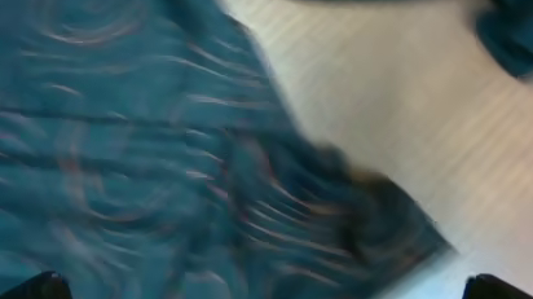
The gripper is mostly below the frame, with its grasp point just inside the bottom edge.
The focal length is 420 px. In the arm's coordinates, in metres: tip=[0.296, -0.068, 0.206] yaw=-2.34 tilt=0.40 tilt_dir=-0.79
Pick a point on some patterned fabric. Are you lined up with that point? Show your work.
Patterned fabric: at (80, 148)
Spot straight below the gripper: (264, 182)
Offset right in the image ≈ -0.135 m
Offset up in the image ≈ 0.023 m
Image right, in the arm's axes = (cos(yaw), sin(yaw)) = (cos(-2.34), sin(-2.34)) = (-0.696, -0.718)
Image up, in the arm's axes = (-sin(yaw), cos(yaw)) = (0.718, -0.696)
Move = offset right × image right + offset up × image up = -0.135 × (-0.696, -0.718) + 0.023 × (0.718, -0.696) = (0.110, 0.081) m
Target = tip + move = (0.296, -0.068) + (0.110, 0.081) = (0.406, 0.013) m
Length of the move = √(0.110² + 0.081²) = 0.137 m
Lined up (within 0.02 m)? 0.137 ≥ 0.02, so no
